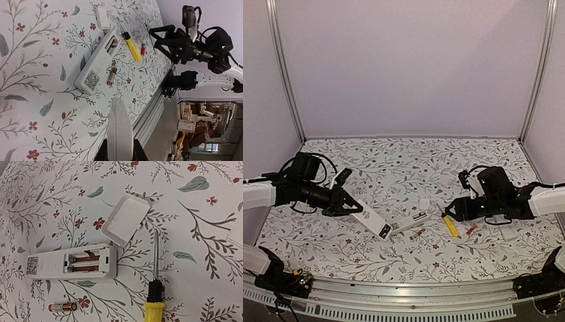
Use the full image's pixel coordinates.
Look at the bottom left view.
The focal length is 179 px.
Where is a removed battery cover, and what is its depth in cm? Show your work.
Pixel: (126, 219)
Opposite edges: (111, 240), (139, 198)
Apparent size = sqrt((139 - 111)^2 + (240 - 198)^2) = 50 px
Physical size: about 5.6 cm
Distance from the camera = focal length * physical size / apparent size = 179 * 5.6 / 50 = 20.0 cm
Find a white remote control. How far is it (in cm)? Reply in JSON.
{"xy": [74, 262], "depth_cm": 20.1}
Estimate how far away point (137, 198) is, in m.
0.194
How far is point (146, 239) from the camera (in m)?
0.184
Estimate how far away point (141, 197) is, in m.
0.201
